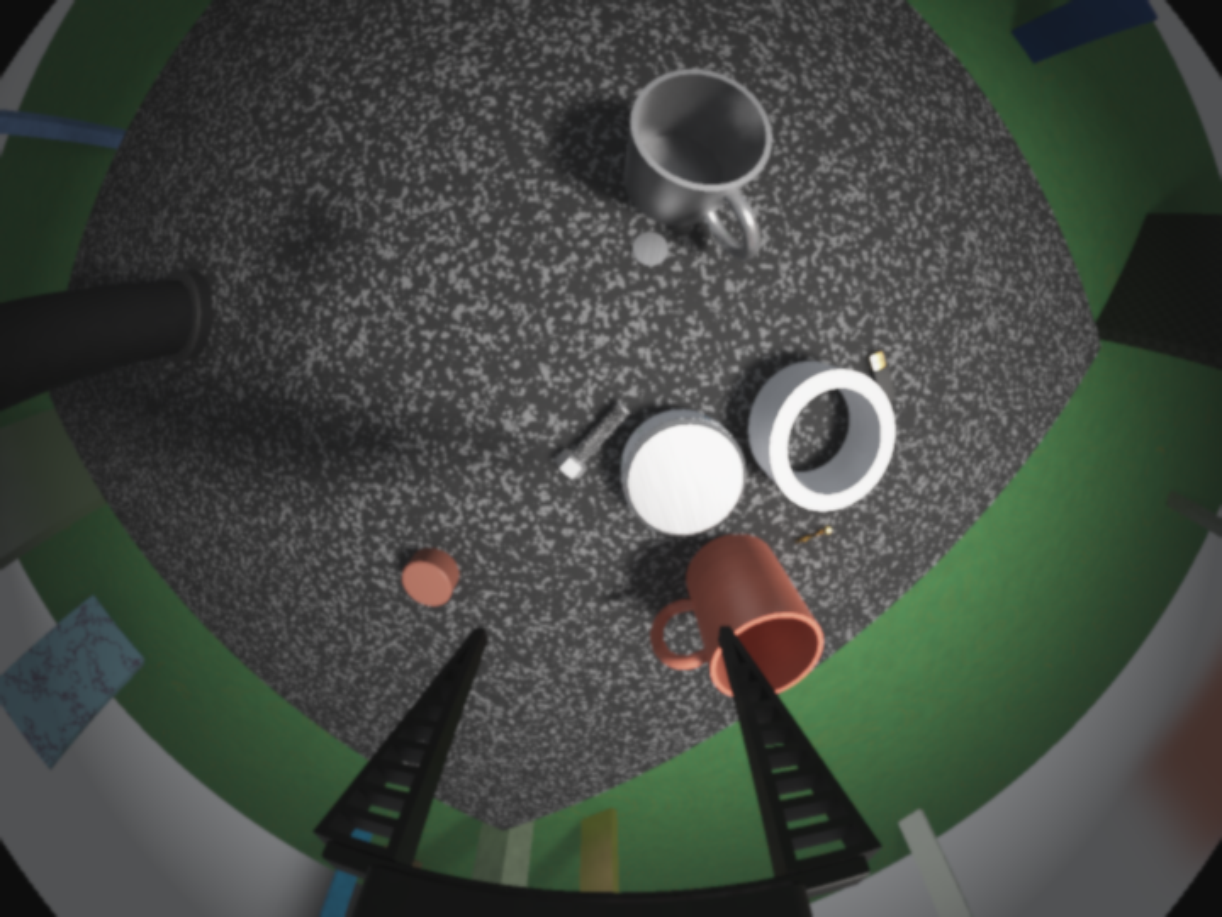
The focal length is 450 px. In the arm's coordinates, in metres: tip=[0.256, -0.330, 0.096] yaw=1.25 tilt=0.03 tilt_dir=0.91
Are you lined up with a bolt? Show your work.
Bolt: at (588, 445)
Spot straight below the gripper: (603, 476)
Error right in the picture ≈ -0.009 m
Error up in the picture ≈ 0.028 m
Picture right, in the arm's axes = (cos(yaw), sin(yaw)) = (cos(1.25), sin(1.25)) = (0.315, 0.949)
Picture up, in the arm's axes = (-sin(yaw), cos(yaw)) = (-0.949, 0.315)
Move = error right · picture right + error up · picture up = -0.009 · (0.315, 0.949) + 0.028 · (-0.949, 0.315) = (-0.029, 0.000) m
Target = tip + move = (0.256, -0.330) + (-0.029, 0.000) = (0.227, -0.330) m
Length of the move = √((-0.029)² + 0.000²) = 0.029 m
Lined up (within 0.02 m)? 0.029 ≥ 0.02, so no
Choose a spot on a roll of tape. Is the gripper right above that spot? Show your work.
Roll of tape: at (856, 449)
Spot straight below the gripper: (603, 476)
Error right in the picture ≈ 0.192 m
Error up in the picture ≈ 0.021 m
Picture right, in the arm's axes = (cos(yaw), sin(yaw)) = (cos(1.25), sin(1.25)) = (0.315, 0.949)
Picture up, in the arm's axes = (-sin(yaw), cos(yaw)) = (-0.949, 0.315)
Move = error right · picture right + error up · picture up = 0.192 · (0.315, 0.949) + 0.021 · (-0.949, 0.315) = (0.041, 0.189) m
Target = tip + move = (0.256, -0.330) + (0.041, 0.189) = (0.297, -0.141) m
Length of the move = √(0.041² + 0.189²) = 0.193 m
Lined up (within 0.02 m)? 0.193 ≥ 0.02, so no
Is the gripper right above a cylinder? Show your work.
Cylinder: at (430, 576)
Spot straight below the gripper: (603, 476)
Error right in the picture ≈ -0.141 m
Error up in the picture ≈ -0.071 m
Picture right, in the arm's axes = (cos(yaw), sin(yaw)) = (cos(1.25), sin(1.25)) = (0.315, 0.949)
Picture up, in the arm's axes = (-sin(yaw), cos(yaw)) = (-0.949, 0.315)
Move = error right · picture right + error up · picture up = -0.141 · (0.315, 0.949) + (-0.071) · (-0.949, 0.315) = (0.023, -0.156) m
Target = tip + move = (0.256, -0.330) + (0.023, -0.156) = (0.279, -0.486) m
Length of the move = √(0.023² + (-0.156)²) = 0.158 m
Lined up (within 0.02 m)? 0.158 ≥ 0.02, so no
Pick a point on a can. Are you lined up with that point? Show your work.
Can: at (683, 472)
Spot straight below the gripper: (603, 476)
Error right in the picture ≈ 0.053 m
Error up in the picture ≈ 0.014 m
Picture right, in the arm's axes = (cos(yaw), sin(yaw)) = (cos(1.25), sin(1.25)) = (0.315, 0.949)
Picture up, in the arm's axes = (-sin(yaw), cos(yaw)) = (-0.949, 0.315)
Move = error right · picture right + error up · picture up = 0.053 · (0.315, 0.949) + 0.014 · (-0.949, 0.315) = (0.003, 0.055) m
Target = tip + move = (0.256, -0.330) + (0.003, 0.055) = (0.259, -0.275) m
Length of the move = √(0.003² + 0.055²) = 0.055 m
Lined up (within 0.02 m)? 0.055 ≥ 0.02, so no
